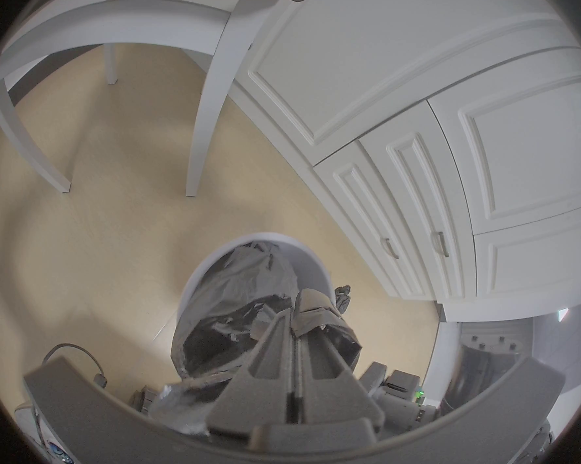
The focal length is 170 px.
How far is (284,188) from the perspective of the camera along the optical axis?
551 millimetres

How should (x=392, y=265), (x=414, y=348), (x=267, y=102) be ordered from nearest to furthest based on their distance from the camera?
(x=267, y=102), (x=392, y=265), (x=414, y=348)

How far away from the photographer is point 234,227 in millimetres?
436

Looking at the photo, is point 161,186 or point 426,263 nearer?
point 161,186

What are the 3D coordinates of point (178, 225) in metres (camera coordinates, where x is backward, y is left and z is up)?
(-0.357, 0.265, 0.015)

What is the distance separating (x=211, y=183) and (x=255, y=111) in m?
0.292

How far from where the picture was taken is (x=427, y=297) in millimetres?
632

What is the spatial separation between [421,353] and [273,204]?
1.856 m

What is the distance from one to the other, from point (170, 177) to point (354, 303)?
2.529 ft

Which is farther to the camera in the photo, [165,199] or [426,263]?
[426,263]

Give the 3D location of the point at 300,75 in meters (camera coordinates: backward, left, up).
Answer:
(-0.323, -0.023, 0.387)

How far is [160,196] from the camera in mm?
340

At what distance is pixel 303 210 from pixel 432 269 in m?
0.529

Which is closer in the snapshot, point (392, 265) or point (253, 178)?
point (253, 178)

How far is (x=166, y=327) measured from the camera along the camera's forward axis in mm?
300

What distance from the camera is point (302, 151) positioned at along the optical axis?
49.7cm

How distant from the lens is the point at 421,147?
11.55 inches

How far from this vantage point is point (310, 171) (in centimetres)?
54.8

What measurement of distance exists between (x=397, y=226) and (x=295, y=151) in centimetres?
41.2

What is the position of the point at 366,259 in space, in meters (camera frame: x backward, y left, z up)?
(-0.716, -0.339, -0.124)

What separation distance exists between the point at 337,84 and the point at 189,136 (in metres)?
0.409

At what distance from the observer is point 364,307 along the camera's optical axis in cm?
68.6

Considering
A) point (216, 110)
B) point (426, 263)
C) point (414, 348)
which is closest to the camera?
point (216, 110)
